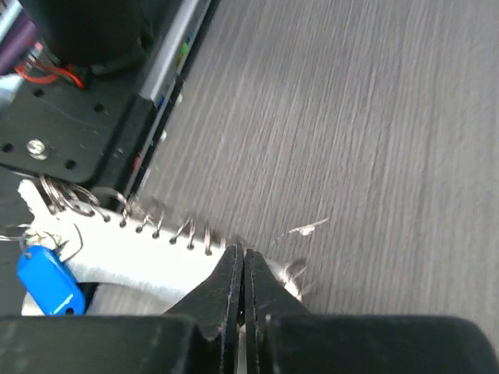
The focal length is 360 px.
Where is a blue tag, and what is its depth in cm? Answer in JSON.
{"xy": [46, 277], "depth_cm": 18.0}
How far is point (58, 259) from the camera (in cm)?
18.6
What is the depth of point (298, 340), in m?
0.033
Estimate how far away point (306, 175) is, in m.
0.214
